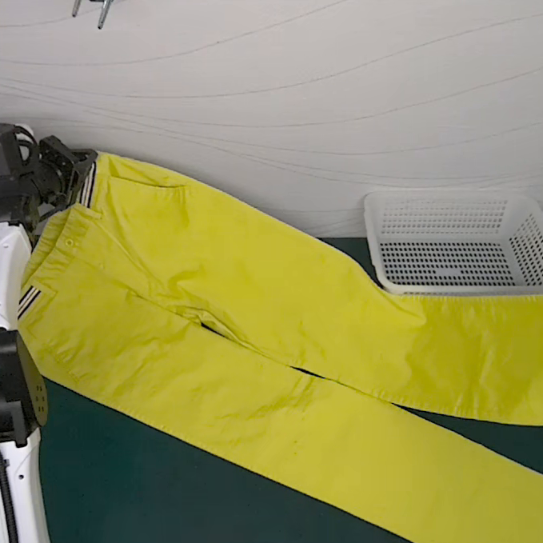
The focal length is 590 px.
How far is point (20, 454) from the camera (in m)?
0.64
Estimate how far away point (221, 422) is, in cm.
96.9
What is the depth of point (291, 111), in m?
1.04
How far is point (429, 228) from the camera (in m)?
1.22
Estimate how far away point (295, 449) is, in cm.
94.2
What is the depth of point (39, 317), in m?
1.06
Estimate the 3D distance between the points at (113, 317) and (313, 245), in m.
0.40
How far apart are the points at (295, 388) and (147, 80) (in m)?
0.58
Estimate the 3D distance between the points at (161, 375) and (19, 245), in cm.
38.8
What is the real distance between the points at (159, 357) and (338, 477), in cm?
37.2
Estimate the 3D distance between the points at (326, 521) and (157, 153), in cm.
71.5
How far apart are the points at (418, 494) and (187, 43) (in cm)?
79.5
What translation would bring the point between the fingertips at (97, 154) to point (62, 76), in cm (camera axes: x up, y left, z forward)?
13.9, 6.6, 2.9
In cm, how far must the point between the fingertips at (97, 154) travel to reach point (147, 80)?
15.8
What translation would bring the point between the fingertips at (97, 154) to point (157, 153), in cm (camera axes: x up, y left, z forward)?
3.9, -7.6, 15.4
